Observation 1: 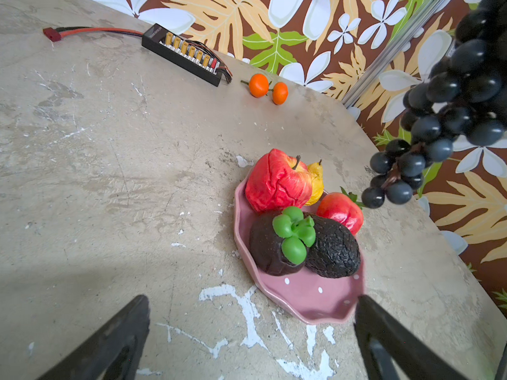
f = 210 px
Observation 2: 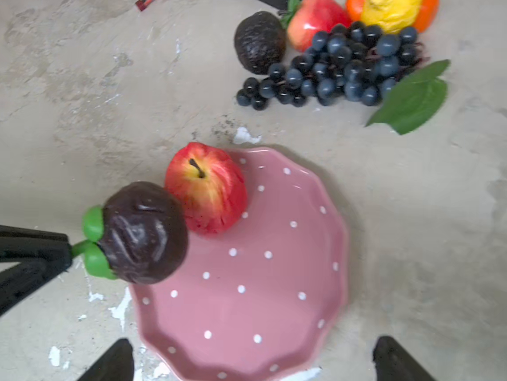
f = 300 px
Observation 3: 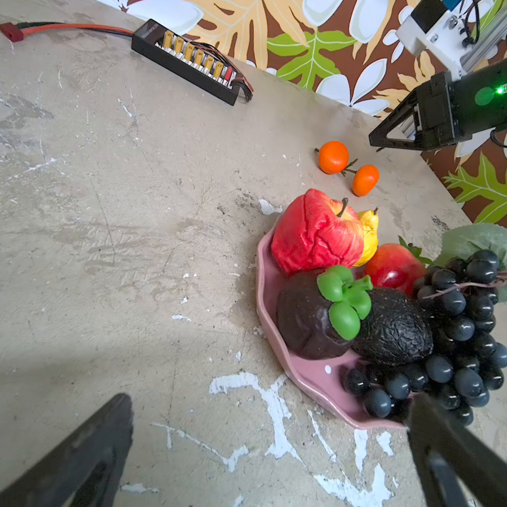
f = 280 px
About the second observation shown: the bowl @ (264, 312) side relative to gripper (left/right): right
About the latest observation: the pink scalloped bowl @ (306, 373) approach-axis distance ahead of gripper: 3.4 inches
